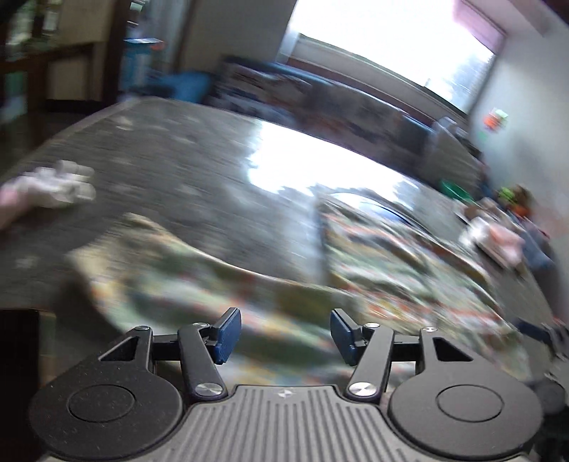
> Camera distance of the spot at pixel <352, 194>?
43.7 cm
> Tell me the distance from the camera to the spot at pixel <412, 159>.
182.6 cm
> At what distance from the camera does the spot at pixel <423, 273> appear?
33.5 cm
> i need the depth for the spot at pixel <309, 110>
162.5 cm
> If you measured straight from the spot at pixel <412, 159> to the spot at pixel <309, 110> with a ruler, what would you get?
89.1 cm
